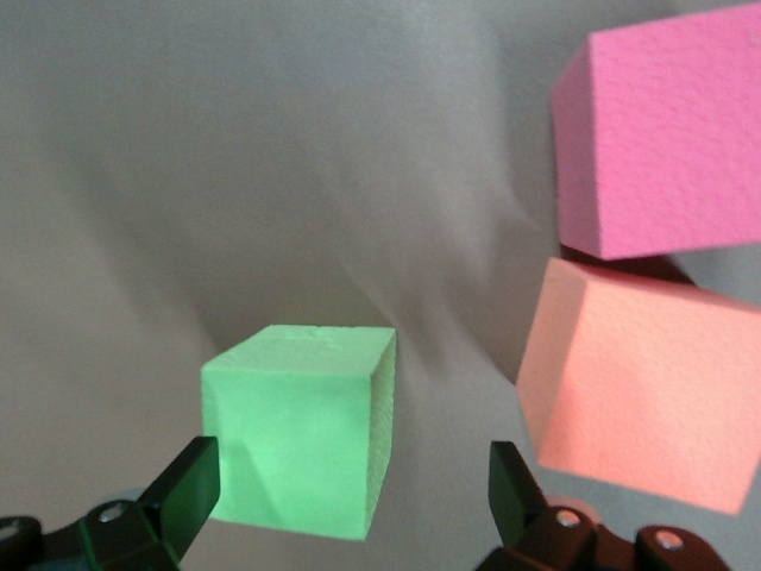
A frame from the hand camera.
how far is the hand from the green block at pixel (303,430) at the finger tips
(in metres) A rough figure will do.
0.03 m

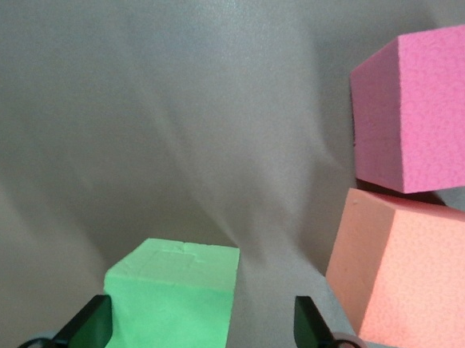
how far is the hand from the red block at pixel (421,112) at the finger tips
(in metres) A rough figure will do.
0.14 m

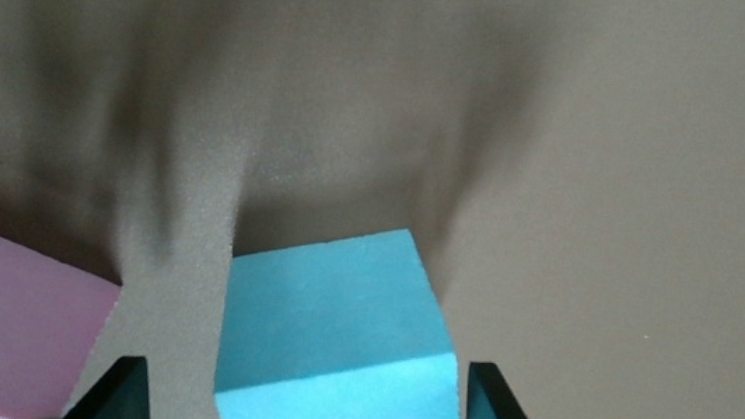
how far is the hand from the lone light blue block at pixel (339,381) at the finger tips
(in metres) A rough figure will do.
0.04 m

